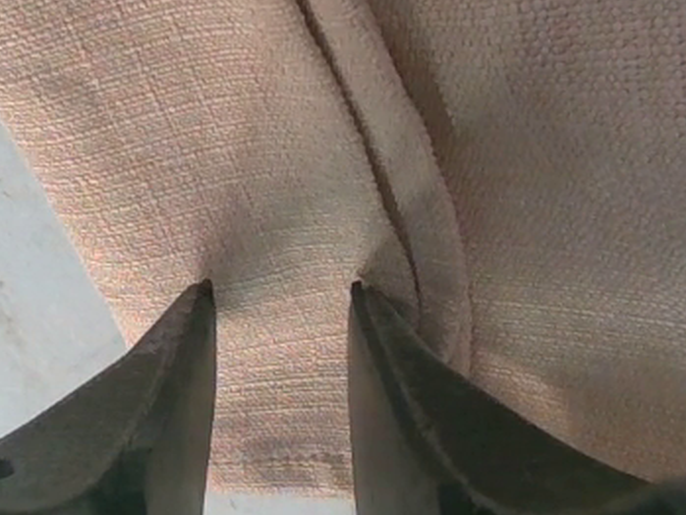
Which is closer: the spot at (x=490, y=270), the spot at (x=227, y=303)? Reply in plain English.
I'd say the spot at (x=490, y=270).
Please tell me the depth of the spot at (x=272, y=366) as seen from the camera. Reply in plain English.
16.2 centimeters or so.
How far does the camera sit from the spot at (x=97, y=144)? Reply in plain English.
I'd estimate 14.4 centimeters.
